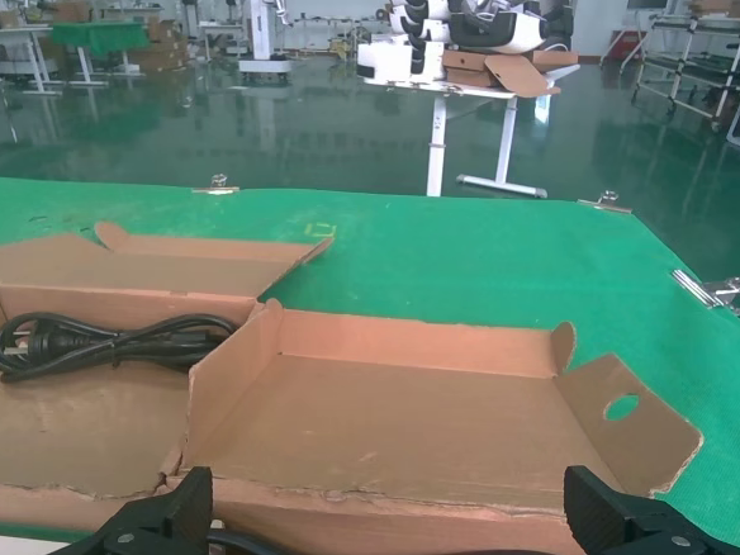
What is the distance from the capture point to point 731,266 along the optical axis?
2.031 metres

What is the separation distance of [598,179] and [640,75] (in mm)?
2365

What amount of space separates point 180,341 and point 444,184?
2.342 meters

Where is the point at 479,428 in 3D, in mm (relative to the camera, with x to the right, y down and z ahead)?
(72, 99, 326)

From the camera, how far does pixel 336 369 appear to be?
1.294ft

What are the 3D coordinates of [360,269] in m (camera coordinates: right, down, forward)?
(-0.011, -0.009, 0.559)

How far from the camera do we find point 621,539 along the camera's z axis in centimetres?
11.1

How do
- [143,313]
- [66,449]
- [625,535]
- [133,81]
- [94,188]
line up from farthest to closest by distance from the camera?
1. [133,81]
2. [94,188]
3. [143,313]
4. [66,449]
5. [625,535]

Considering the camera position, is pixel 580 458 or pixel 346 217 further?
pixel 346 217

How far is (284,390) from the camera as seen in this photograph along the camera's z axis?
14.04 inches

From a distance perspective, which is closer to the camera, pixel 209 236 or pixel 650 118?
pixel 209 236

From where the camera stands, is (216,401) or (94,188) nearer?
(216,401)

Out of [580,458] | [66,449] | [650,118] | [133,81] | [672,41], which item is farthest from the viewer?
[133,81]

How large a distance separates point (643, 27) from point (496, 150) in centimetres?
288.4

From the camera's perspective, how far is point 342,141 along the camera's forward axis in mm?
3448

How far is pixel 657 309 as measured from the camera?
49.5cm

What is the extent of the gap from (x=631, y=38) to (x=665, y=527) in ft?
19.745

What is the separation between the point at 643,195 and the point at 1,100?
16.823ft

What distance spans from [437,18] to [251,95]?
3.205m

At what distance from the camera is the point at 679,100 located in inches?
168.77

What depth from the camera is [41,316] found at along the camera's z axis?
1.276 ft

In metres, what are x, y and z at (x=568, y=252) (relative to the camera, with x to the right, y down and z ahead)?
(0.240, -0.030, 0.605)

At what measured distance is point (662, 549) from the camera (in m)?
0.093
